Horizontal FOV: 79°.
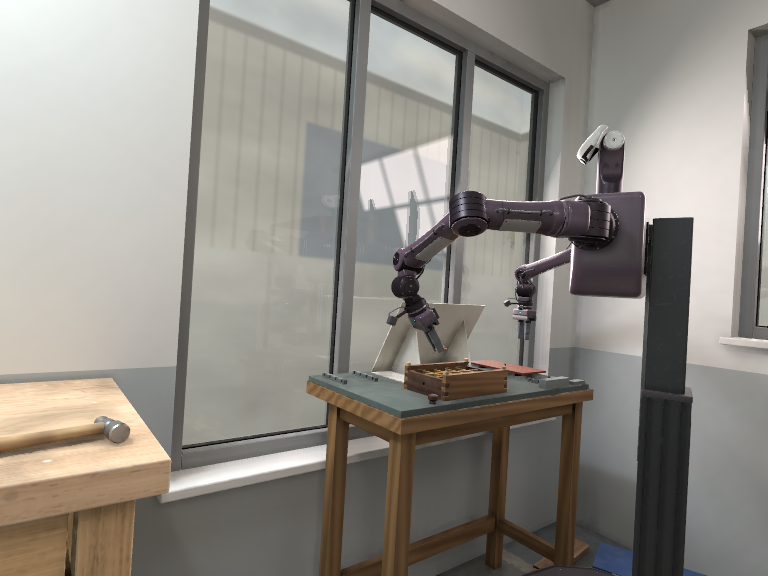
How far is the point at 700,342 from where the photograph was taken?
1.982m

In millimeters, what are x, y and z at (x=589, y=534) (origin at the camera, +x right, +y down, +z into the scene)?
(1011, 1212, 2271)

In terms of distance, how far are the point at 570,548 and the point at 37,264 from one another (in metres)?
1.894

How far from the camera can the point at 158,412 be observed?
4.002 feet

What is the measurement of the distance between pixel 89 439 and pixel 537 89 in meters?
2.387

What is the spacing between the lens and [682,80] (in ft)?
6.859

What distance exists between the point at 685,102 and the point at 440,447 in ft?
6.136

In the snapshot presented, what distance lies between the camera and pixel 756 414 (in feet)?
5.966

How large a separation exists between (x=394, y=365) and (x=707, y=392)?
1.364 m

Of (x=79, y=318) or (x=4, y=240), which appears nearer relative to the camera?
(x=4, y=240)

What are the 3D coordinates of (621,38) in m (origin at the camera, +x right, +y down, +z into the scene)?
(1.194, -1.255, 2.323)

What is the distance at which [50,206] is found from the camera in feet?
3.498

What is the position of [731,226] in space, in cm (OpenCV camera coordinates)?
(144.1, -25.5, 191.5)

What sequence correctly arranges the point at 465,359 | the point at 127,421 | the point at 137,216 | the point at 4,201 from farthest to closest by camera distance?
the point at 465,359
the point at 137,216
the point at 4,201
the point at 127,421

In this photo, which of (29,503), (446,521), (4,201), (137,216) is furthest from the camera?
(446,521)

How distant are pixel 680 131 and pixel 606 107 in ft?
1.335

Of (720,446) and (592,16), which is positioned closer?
(720,446)

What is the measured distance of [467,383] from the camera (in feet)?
4.417

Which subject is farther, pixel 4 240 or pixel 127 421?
pixel 4 240

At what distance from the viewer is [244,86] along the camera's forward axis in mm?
3104

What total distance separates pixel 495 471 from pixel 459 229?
1.277m

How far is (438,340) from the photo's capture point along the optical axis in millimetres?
1352

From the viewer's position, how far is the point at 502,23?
200.4 cm
